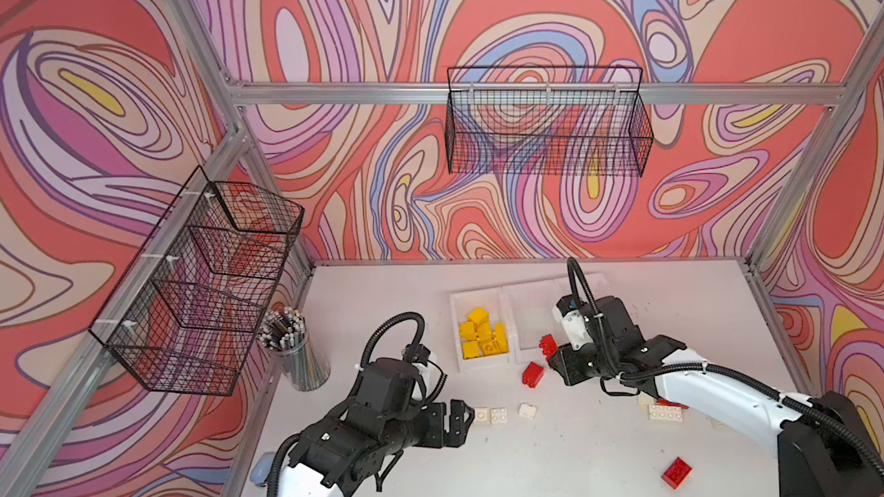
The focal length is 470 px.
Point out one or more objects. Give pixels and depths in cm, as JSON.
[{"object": "clear cup of pens", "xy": [284, 332], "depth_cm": 88.6}]
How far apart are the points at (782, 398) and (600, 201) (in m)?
0.757
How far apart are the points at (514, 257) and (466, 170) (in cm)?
29.1
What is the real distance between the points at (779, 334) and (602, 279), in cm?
45.5
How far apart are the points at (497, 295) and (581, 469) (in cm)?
41.7
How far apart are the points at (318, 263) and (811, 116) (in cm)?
121.9
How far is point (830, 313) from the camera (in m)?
0.992
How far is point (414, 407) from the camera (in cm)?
67.1
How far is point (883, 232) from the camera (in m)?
0.852
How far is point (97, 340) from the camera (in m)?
0.598
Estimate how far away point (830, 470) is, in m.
0.456
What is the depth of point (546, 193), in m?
1.149
